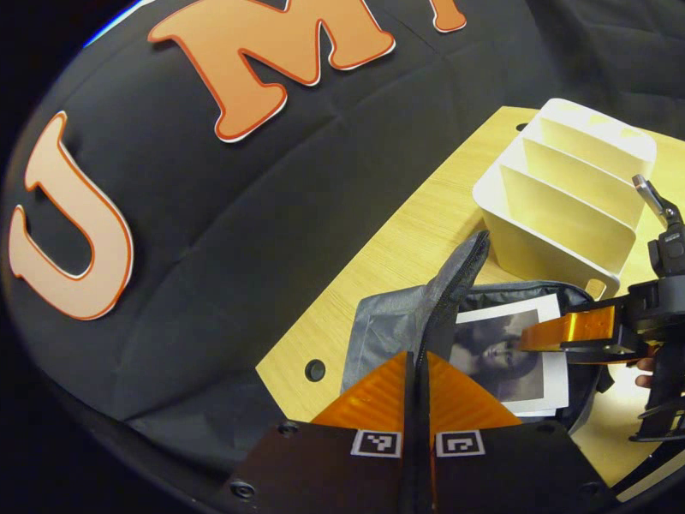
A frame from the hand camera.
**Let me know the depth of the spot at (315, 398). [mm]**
497

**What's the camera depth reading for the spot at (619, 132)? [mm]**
243

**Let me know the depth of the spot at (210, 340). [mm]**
494

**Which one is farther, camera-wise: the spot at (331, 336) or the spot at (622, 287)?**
spot at (331, 336)

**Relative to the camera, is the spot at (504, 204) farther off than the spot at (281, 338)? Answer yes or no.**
no

